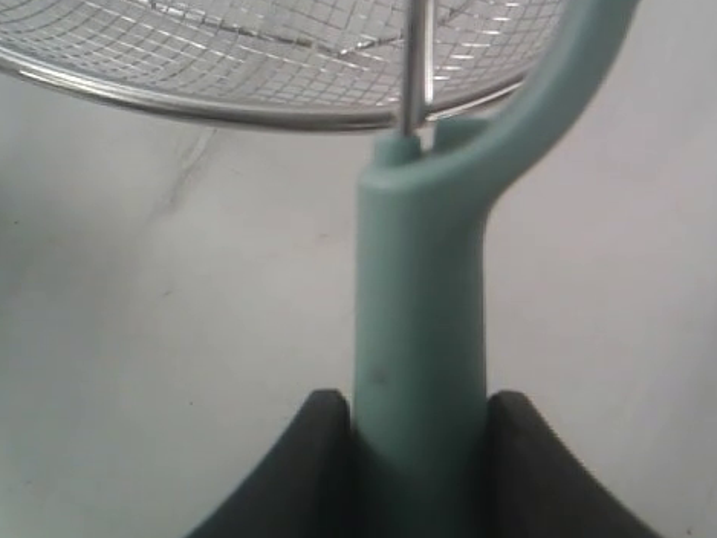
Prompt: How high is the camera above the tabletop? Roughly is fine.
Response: 25 cm

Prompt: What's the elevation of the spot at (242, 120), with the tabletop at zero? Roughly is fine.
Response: 6 cm

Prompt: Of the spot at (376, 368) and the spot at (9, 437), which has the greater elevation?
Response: The spot at (376, 368)

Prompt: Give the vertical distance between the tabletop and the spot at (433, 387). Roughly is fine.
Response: 15 cm

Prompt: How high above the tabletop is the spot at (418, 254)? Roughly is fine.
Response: 15 cm

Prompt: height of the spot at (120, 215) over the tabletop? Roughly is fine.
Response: 0 cm

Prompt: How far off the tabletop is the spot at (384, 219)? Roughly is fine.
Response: 15 cm

